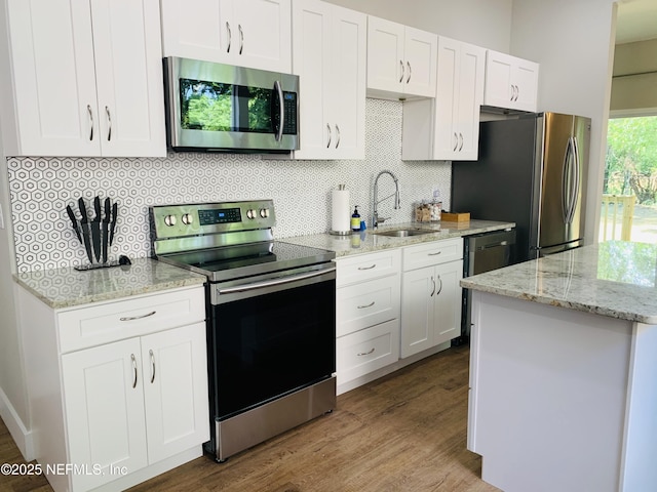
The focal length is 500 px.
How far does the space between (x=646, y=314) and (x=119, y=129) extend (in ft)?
6.97

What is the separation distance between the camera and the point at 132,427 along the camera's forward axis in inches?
80.4

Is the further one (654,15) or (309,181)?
(654,15)

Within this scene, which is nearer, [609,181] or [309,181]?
[309,181]

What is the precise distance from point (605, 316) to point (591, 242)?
3.28 m

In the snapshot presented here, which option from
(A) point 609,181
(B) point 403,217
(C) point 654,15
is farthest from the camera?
(A) point 609,181

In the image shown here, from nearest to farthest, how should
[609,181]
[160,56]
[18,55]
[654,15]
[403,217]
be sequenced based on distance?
[18,55], [160,56], [403,217], [654,15], [609,181]

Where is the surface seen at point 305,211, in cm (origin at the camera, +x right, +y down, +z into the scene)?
(-15, -23, 331)

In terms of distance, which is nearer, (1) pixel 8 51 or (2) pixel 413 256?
(1) pixel 8 51

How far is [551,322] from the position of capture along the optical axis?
6.07 feet

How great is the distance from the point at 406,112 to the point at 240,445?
2.67 metres

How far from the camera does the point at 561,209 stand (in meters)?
4.12

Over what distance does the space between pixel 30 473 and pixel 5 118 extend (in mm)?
1572

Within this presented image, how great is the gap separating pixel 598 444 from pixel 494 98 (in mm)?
3046

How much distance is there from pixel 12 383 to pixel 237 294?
1.34 m

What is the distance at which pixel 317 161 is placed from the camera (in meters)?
3.34

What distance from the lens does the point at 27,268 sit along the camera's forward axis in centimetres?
223

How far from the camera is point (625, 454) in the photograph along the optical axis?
171 cm

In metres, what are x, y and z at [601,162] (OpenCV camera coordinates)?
(2.43, -0.75, 4.44)

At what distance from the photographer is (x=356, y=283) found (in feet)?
9.43

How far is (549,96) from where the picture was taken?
4660 mm

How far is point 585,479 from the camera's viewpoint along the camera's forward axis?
1823 mm

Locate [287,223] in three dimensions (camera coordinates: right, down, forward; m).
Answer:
(-0.26, -0.14, 3.21)
